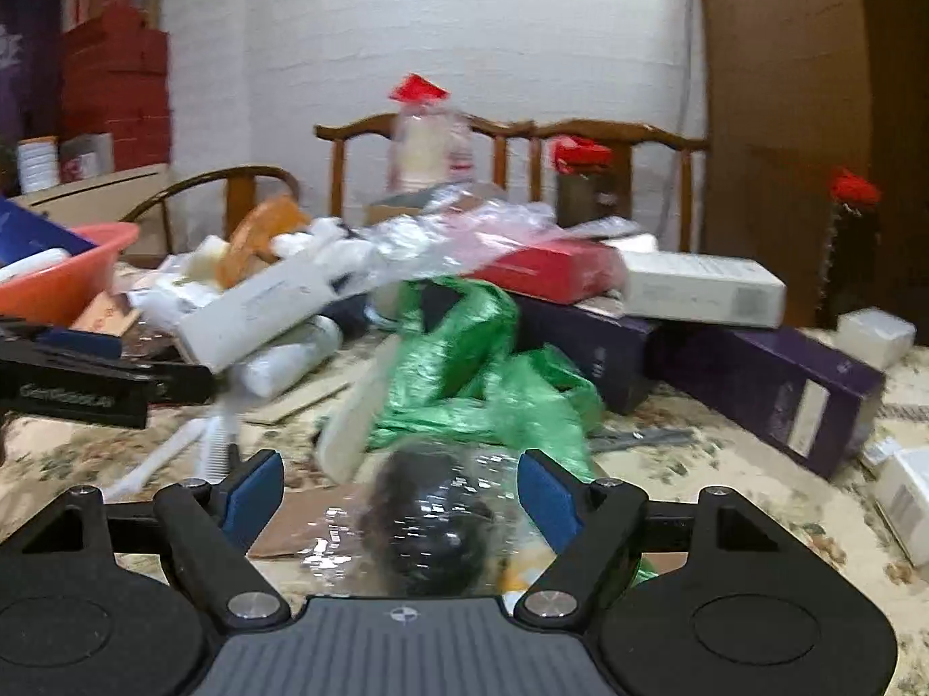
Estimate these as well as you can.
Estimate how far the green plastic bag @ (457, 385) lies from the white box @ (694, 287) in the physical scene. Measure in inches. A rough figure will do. Best guess: 6 inches.
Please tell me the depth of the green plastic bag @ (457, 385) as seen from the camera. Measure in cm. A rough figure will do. It's about 32 centimeters away.
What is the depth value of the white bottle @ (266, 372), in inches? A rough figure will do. 13 inches from the camera.
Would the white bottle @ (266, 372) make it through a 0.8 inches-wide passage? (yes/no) no
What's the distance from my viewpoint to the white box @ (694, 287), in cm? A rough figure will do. I'd estimate 28 centimeters.
